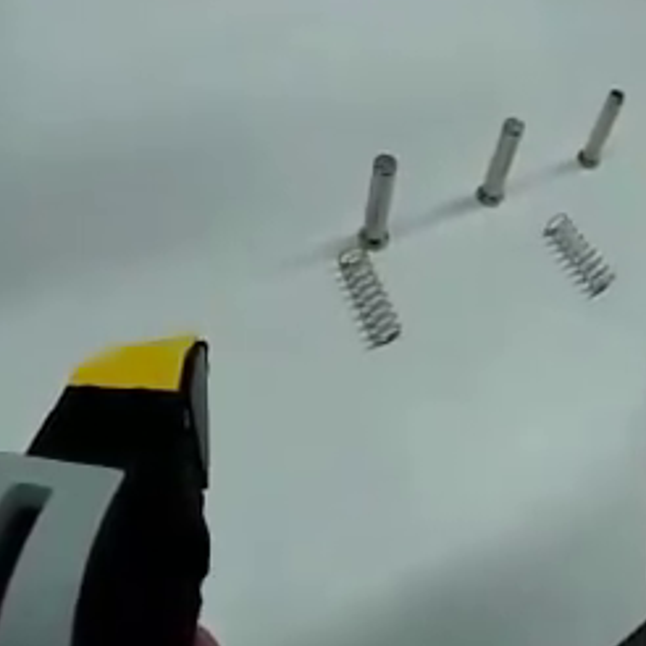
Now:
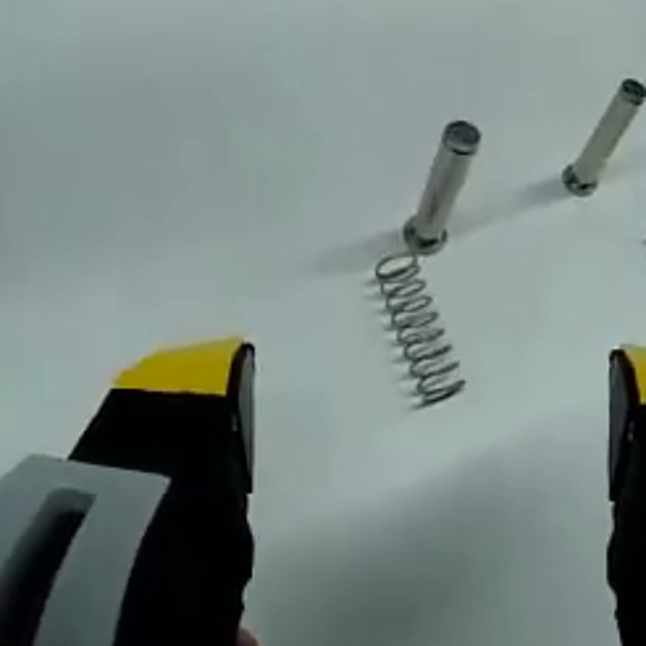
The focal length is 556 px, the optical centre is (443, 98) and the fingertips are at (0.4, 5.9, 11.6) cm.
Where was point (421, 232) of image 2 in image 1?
[369, 235]
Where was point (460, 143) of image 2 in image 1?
[388, 169]
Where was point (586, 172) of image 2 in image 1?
[493, 188]
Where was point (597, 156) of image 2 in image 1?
[498, 176]
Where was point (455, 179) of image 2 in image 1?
[385, 198]
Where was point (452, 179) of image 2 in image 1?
[383, 198]
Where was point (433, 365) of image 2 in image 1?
[379, 323]
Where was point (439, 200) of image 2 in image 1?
[377, 213]
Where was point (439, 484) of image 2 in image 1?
[387, 400]
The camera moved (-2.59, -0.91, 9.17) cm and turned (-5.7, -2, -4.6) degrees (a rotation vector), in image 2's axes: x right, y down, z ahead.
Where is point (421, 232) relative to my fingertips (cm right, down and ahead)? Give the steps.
In image 1: (369, 235)
Lens distortion: small
Without the rotation = (369, 235) rotated by (5.7, 2, 4.6) degrees = (382, 172)
Shift in y = 172 - 232 = -60 px
Pixels from centre = 172 - 98 = 74 px
Depth = (focal length * move down - pixels from centre * move ahead) / shift = (556 * (-0.91) - 74 * 9.17) / (-60) = (-505.96 - 678.58) / (-60) = -1184.54 / (-60) = 19.7 cm
Right of the camera = (x - centre x) * depth / focal length = (421 - 443) * 19.7 / 556 = -0.8 cm
Down from the camera = (y - centre y) * depth / focal length = (232 - 98) * 19.7 / 556 = 4.7 cm
Offset = (right, down, depth) - fingertips = (-0.8, 4.7, 19.7) - (0.4, 5.9, 11.6) = (-1.2, -1.2, 8.1) cm
Between the fingers? no
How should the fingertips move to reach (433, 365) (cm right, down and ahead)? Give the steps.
In image 1: (379, 323)
Lens distortion: large, but it mostly cancels out here
Without the rotation = (379, 323) rotated by (5.7, 2, 4.6) degrees = (385, 255)
Shift in y = 255 - 365 = -110 px
Pixels from centre = 255 - 98 = 157 px
Depth = (focal length * move down - pixels from centre * move ahead) / shift = (556 * (-0.91) - 157 * 9.17) / (-110) = (-505.96 - 1439.69) / (-110) = -1945.65 / (-110) = 17.7 cm
Right of the camera: about -0.3 cm
Down from the camera: about 9.2 cm
Offset = (right, down, depth) - fingertips = (-0.3, 9.2, 17.7) - (0.4, 5.9, 11.6) = (-0.7, 3.3, 6.1) cm
Between the fingers? no
